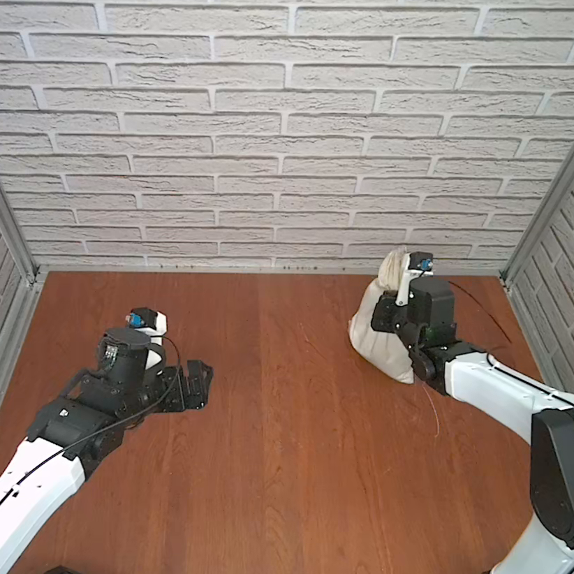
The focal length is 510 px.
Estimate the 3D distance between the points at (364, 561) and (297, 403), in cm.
30.7
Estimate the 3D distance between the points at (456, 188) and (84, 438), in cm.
93.1
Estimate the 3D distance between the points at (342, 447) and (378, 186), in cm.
55.6
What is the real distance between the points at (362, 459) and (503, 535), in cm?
25.4
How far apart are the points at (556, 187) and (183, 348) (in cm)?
85.4
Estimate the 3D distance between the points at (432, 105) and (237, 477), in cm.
77.8
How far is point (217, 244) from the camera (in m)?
1.206
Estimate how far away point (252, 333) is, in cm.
111.4
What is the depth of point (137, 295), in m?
1.195
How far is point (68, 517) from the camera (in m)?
0.862
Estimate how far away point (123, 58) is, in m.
0.877
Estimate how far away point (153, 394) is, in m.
0.659
